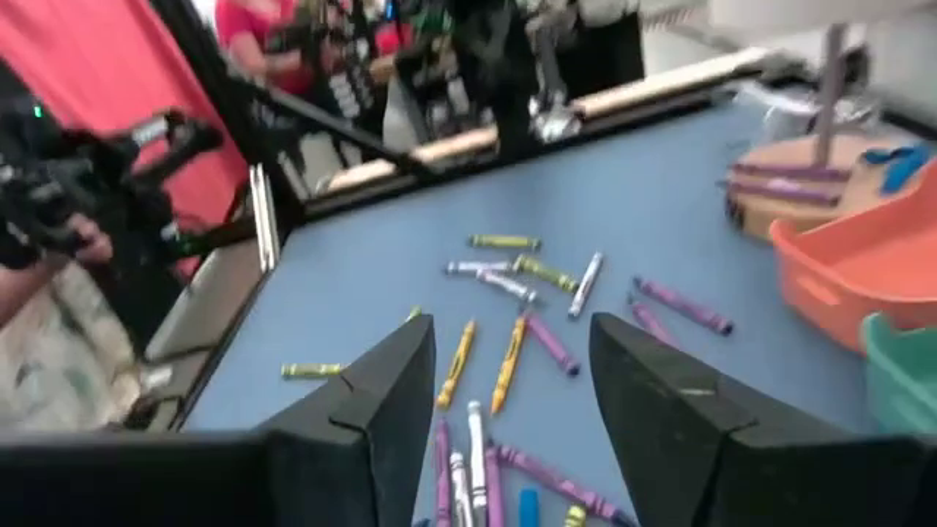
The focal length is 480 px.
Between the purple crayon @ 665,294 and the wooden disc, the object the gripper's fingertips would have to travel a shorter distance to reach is the purple crayon.
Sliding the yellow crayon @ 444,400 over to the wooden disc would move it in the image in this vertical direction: up.
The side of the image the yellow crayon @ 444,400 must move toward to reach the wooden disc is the right.
